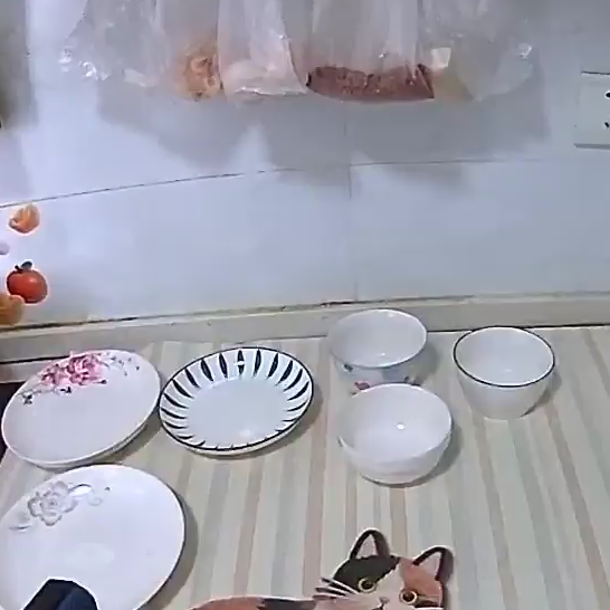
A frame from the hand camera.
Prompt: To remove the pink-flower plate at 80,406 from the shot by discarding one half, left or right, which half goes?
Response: left

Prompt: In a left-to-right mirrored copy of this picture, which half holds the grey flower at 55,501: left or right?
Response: right

